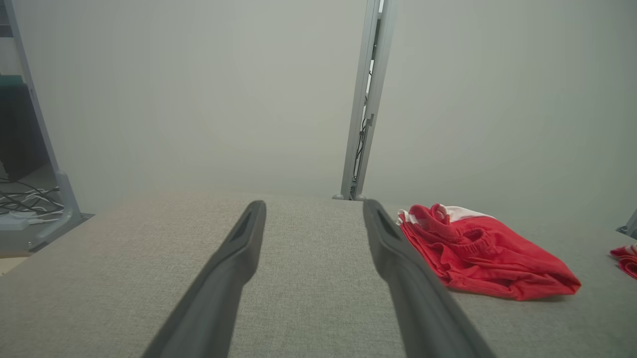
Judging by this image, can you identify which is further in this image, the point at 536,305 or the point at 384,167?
the point at 384,167

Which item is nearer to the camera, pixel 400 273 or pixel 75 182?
pixel 400 273

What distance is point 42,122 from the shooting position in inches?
27.95

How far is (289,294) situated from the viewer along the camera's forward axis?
25.1 centimetres

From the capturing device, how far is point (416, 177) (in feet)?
2.46

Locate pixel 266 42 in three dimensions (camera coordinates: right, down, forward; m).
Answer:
(-0.126, -0.337, 0.624)

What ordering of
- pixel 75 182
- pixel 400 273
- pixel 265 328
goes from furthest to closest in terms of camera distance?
pixel 75 182 > pixel 265 328 > pixel 400 273

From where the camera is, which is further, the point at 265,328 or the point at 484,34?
the point at 484,34

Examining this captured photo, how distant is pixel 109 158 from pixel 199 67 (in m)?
0.43

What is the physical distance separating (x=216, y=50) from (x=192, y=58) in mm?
71

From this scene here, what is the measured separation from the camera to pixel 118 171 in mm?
782

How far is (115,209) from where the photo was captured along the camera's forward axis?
401 millimetres

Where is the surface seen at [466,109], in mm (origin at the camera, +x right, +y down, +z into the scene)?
(413, -176, 666)

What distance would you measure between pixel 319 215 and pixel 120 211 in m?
0.33

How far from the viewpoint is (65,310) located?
0.22m

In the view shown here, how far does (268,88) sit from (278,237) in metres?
0.47

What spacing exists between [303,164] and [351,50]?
0.34 meters

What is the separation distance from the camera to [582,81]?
2.008ft

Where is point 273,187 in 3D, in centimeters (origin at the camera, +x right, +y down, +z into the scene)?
(-13.5, 4.6, 77.4)

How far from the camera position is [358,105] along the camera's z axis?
675mm

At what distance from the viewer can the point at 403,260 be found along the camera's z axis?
71 millimetres

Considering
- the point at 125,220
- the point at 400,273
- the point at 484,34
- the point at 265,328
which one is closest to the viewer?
the point at 400,273

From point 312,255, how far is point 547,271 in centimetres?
26.2
